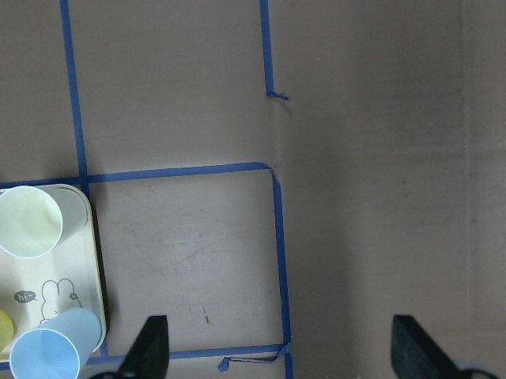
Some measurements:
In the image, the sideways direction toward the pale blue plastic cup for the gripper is left.
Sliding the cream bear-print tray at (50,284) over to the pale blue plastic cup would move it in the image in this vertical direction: down.
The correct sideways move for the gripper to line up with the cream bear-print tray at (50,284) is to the left.
